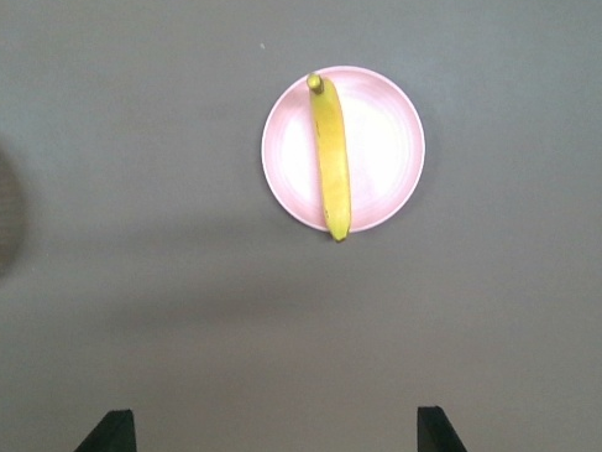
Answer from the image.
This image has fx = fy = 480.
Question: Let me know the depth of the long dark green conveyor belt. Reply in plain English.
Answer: This photo doesn't show any long dark green conveyor belt.

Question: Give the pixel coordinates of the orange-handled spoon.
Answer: I can't find the orange-handled spoon in this picture.

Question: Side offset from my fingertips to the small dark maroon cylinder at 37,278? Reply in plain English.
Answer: I can't tell, because I don't see any small dark maroon cylinder.

